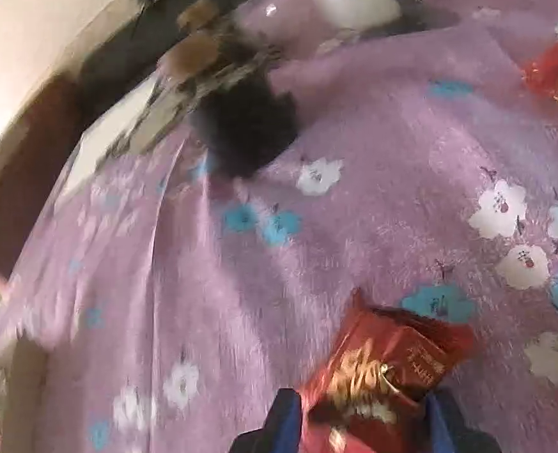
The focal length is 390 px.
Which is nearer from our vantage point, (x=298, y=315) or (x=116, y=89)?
(x=298, y=315)

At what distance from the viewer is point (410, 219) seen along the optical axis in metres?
0.16

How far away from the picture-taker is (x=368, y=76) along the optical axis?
0.766ft

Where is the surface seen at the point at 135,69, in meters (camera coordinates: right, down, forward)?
(-0.591, -0.639, 1.422)

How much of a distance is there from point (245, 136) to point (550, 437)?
21.1 cm

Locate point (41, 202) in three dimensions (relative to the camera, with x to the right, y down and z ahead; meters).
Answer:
(-0.957, -0.139, 1.374)

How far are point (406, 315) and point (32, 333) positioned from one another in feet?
1.27

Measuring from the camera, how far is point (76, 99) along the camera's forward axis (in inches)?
64.58

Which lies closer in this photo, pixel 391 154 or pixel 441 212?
pixel 441 212

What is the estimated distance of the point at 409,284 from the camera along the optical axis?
141mm

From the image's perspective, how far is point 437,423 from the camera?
8.7 centimetres

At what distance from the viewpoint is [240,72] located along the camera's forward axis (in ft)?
0.71

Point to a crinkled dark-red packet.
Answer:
(381,387)

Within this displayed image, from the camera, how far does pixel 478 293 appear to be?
0.12 m

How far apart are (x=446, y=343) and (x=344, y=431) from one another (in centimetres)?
4.1

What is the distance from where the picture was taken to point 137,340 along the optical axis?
22.1 cm

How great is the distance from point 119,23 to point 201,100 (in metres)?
1.68

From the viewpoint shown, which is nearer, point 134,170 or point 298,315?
point 298,315
